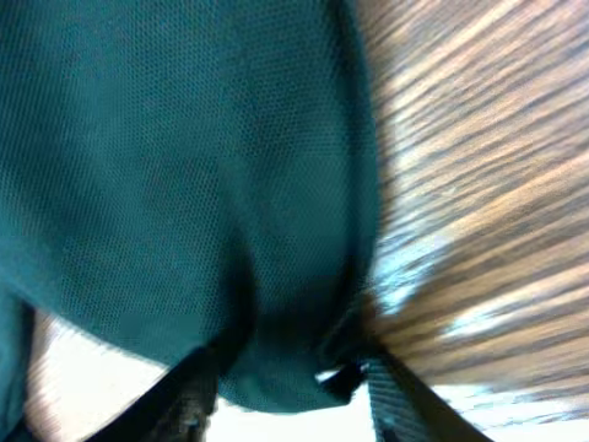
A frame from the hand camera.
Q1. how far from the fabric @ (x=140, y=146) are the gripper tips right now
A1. 6.2 cm

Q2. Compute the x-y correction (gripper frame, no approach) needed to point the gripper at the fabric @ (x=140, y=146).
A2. left: 3.5 cm and up: 4.9 cm

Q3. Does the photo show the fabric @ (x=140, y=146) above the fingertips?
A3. yes

